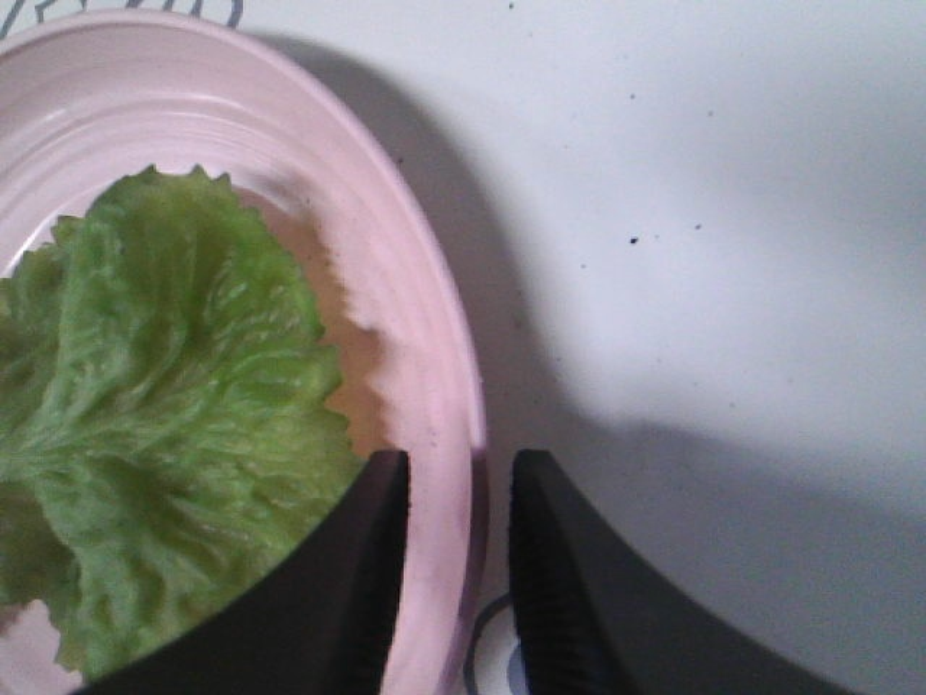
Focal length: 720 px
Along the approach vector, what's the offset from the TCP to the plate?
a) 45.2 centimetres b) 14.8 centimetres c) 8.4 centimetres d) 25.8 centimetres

c)

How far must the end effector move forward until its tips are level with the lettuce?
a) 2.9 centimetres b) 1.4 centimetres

a)

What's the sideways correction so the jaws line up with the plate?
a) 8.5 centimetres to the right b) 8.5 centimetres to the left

b)

